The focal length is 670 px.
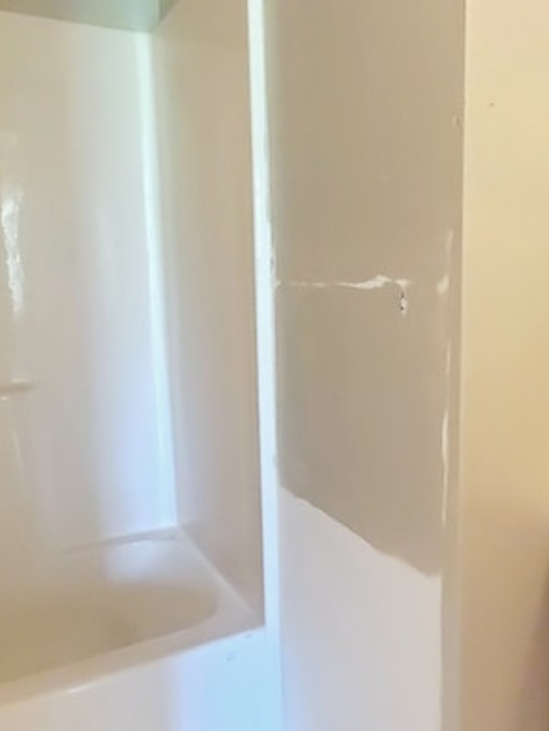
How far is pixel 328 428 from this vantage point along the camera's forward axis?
1234mm

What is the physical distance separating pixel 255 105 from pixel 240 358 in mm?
540

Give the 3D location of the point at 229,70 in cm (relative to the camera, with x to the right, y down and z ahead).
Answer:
(-8, -63, 147)

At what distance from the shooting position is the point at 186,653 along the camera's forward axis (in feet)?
4.75

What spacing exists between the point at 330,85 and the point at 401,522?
2.38 ft

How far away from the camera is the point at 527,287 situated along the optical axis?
34.2 inches

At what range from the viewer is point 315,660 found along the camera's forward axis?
1.36 m

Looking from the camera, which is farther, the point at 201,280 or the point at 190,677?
the point at 201,280

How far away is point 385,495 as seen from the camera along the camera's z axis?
1063 mm

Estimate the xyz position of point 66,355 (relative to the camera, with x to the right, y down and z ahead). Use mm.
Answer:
(-566, -26, 2021)

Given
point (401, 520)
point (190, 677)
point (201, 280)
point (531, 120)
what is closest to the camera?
point (531, 120)

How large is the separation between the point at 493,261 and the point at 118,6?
160 centimetres

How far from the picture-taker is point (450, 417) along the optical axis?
2.89ft

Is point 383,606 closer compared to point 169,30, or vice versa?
point 383,606

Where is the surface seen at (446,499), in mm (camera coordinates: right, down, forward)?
(248, 189, 906)

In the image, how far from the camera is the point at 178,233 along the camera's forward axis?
190 cm

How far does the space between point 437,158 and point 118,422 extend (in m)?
1.48

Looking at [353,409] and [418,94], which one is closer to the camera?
[418,94]

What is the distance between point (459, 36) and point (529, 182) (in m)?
0.20

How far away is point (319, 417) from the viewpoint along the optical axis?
1.26 metres

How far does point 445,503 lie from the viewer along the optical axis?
2.99 ft

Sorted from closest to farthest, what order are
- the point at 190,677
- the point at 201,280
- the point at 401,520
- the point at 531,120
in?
the point at 531,120, the point at 401,520, the point at 190,677, the point at 201,280

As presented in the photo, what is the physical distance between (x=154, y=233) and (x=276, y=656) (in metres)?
1.24
